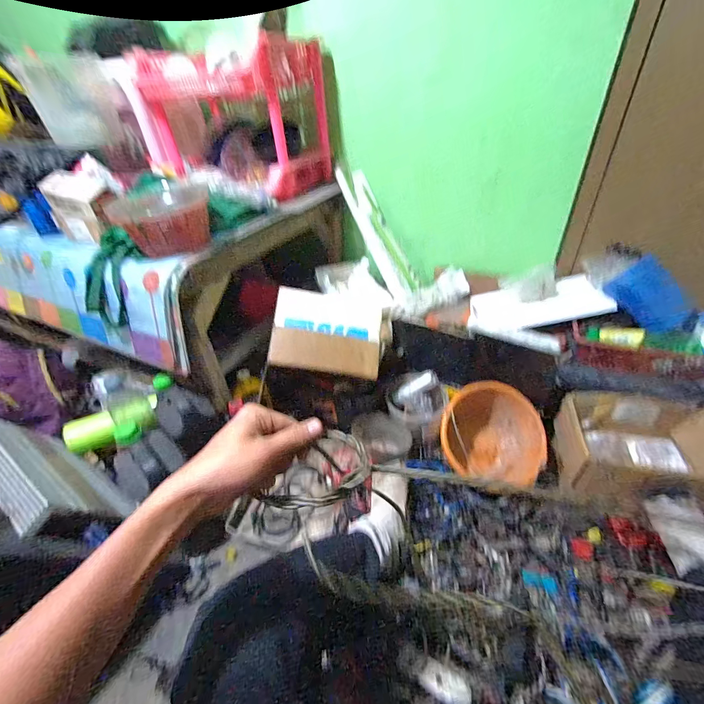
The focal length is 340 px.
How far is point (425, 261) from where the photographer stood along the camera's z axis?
1.193m

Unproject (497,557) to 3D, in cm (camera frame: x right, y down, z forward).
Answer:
(29.8, 41.9, 70.2)

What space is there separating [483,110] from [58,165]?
1.078m

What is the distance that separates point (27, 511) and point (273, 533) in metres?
0.484

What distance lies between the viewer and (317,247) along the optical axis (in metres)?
1.131

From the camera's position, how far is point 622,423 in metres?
0.851

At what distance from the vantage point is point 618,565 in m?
0.704

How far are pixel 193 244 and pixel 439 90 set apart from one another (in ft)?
2.451

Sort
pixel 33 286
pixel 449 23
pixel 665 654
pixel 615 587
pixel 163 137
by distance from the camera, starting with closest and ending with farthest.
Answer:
pixel 665 654
pixel 615 587
pixel 449 23
pixel 33 286
pixel 163 137

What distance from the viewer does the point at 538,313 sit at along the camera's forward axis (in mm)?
938

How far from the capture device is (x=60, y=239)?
896mm

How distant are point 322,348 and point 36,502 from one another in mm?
582

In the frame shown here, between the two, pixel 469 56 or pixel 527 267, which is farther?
pixel 527 267

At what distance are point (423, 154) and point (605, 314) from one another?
26.31 inches

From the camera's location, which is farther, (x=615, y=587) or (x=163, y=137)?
(x=163, y=137)

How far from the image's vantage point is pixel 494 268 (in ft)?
3.489

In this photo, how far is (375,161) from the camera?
3.598 ft

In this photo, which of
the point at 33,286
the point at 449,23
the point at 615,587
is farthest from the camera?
the point at 33,286

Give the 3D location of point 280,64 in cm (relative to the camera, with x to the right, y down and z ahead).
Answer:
(-19.3, -77.8, 93.0)

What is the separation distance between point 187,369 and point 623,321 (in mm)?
1050

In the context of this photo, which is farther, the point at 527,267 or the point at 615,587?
the point at 527,267

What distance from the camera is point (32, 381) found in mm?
931

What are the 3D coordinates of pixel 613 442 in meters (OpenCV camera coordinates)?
(0.656, 0.228, 0.864)
